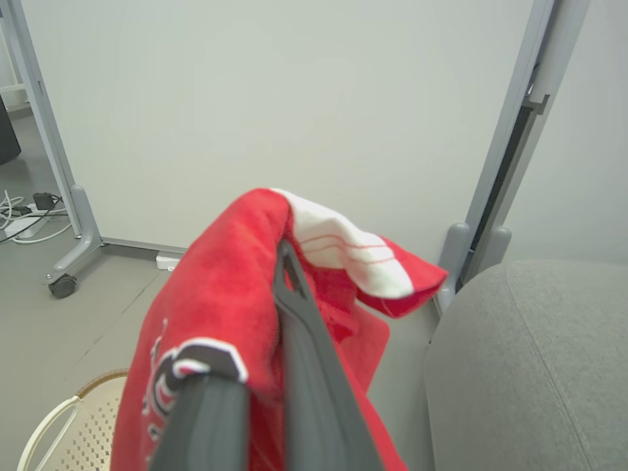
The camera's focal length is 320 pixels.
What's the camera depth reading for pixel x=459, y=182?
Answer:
Roughly 67.2 centimeters.
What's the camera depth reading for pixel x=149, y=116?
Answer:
Roughly 66.1 centimeters.
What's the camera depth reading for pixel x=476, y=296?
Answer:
Roughly 43.2 centimeters.
